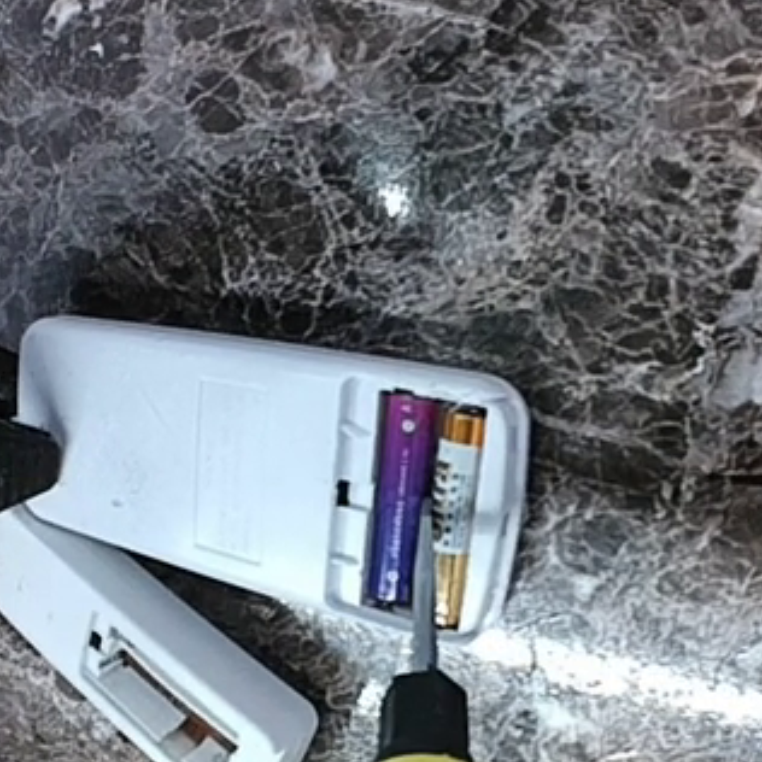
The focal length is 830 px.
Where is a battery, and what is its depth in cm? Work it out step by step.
Location: (408, 418)
Edge pixels: (391, 605), (412, 394)
Apparent size = √((412 − 391)² + (605 − 394)²) = 212 px
Physical size ≈ 4.2 cm
Distance from the camera = focal length × physical size / apparent size = 830 × 4.2 / 212 = 16.4 cm
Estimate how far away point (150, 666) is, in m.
0.199
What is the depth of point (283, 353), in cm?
16.2
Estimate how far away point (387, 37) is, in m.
0.154
